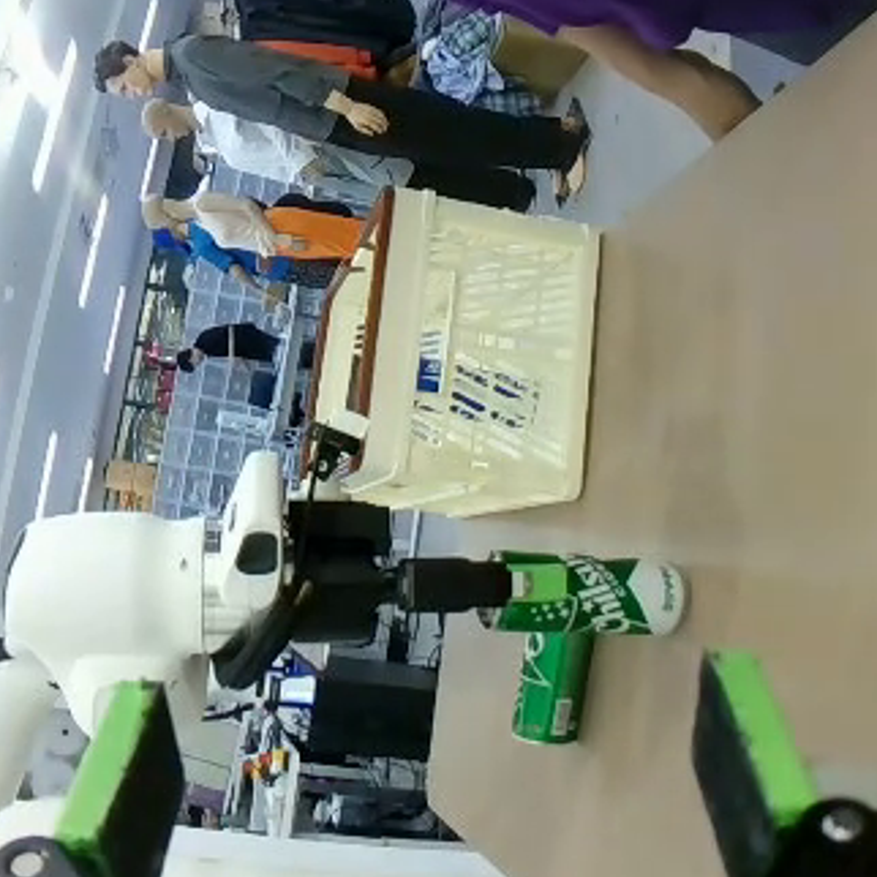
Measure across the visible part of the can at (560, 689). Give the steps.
True size ≈ 5.5 cm
Edges: (517, 682), (585, 693)
Apparent size = √((585 - 517)² + (693 - 682)²) = 69 px
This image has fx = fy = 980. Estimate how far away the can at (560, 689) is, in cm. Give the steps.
Distance = focal length · true size / apparent size = 980 · 5.5 / 69 = 78.1 cm
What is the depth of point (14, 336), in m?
5.361
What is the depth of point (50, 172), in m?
5.399
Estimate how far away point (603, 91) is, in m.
3.166
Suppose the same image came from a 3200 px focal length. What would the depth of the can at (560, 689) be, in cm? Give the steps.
Distance = focal length · true size / apparent size = 3200 · 5.5 / 69 = 255.1 cm
